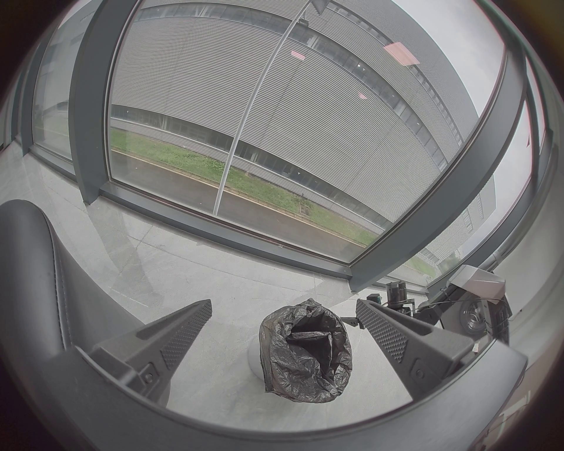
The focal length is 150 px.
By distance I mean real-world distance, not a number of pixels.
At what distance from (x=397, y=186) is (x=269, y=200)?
558mm

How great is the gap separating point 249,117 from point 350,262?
894mm

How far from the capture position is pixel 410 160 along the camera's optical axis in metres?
0.471

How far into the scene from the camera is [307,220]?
2.240 ft

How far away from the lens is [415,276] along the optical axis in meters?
1.139

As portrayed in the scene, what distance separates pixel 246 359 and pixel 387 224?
84.6 cm

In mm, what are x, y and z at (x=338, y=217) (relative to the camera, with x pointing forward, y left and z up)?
(675, -255, 43)

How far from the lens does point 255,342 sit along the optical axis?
43.3 centimetres

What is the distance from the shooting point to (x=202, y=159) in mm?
489

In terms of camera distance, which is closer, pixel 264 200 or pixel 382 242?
pixel 264 200

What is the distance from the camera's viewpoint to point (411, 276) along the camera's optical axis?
1119 mm

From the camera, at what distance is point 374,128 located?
0.413m

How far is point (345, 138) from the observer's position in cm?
44.5

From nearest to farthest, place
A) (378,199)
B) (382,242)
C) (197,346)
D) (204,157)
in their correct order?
(197,346) → (204,157) → (378,199) → (382,242)

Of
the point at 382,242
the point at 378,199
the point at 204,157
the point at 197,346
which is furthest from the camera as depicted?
the point at 382,242

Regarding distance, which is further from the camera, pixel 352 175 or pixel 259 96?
pixel 352 175

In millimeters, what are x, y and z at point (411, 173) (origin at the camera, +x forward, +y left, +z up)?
(507, -544, 228)

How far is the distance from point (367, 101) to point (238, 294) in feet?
2.604

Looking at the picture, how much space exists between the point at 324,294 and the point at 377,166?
623 millimetres

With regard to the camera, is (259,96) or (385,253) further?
(385,253)

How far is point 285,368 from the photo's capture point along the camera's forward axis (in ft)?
0.757

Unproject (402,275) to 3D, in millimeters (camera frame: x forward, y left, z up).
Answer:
(1095, -1054, -428)

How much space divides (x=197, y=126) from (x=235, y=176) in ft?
0.736
